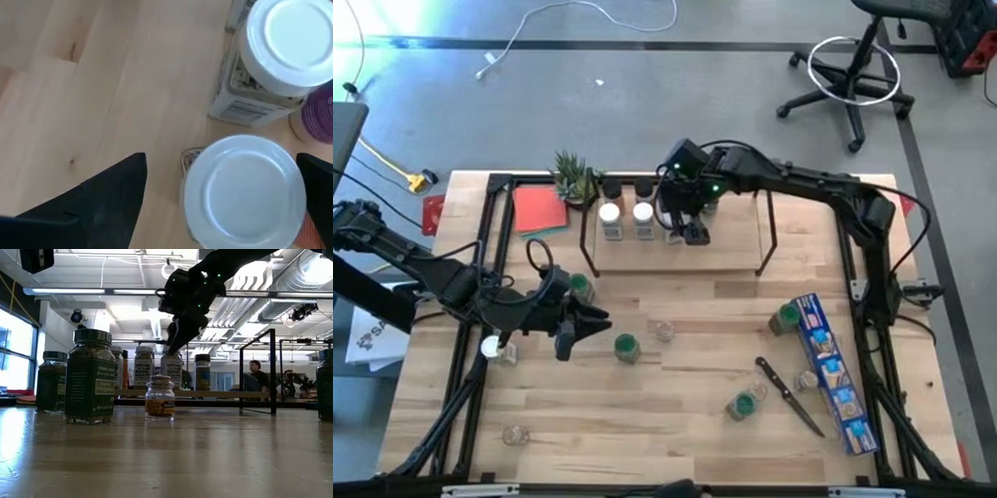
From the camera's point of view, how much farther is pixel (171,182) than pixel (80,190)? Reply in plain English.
Relative to pixel (80,190), pixel (171,182) is further back by 11.9 cm.
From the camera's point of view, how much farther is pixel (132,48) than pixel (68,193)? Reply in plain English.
Relative to pixel (68,193), pixel (132,48) is further back by 13.9 cm.
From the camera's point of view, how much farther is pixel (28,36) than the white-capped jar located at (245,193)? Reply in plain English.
Relative to the white-capped jar located at (245,193), pixel (28,36) is further back by 17.7 cm.
